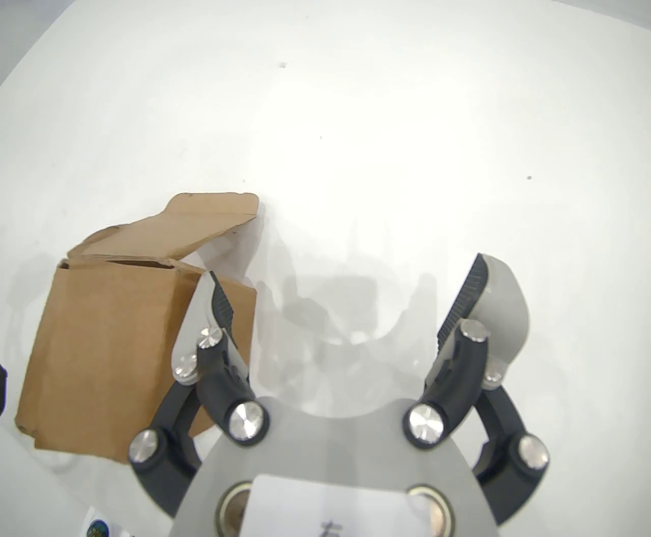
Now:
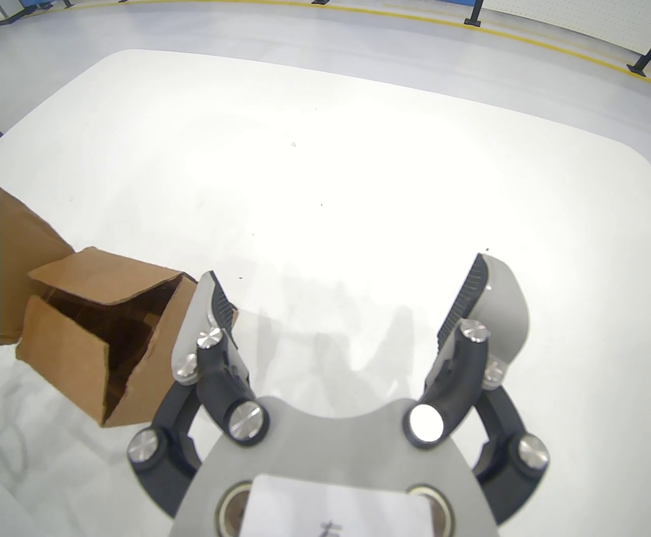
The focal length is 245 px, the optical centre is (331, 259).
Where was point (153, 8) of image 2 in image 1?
out of view
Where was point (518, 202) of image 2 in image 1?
[567, 113]
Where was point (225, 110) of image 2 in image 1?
[200, 35]
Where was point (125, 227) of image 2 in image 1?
[107, 188]
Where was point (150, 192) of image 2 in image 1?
[128, 146]
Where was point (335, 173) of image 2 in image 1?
[336, 95]
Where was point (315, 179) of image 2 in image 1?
[312, 105]
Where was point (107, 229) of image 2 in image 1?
[90, 192]
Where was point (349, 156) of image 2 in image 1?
[351, 72]
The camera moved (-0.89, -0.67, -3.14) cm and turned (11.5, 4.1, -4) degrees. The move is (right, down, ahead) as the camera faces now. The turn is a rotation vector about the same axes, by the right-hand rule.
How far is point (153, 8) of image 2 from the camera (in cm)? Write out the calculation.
In image 1: out of view, so can't triangulate
Depth ~ 265.2 cm
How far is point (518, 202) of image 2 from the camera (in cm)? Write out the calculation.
In image 1: (567, 113)
Lens distortion: too large to triangulate
Depth ~ 26.6 cm
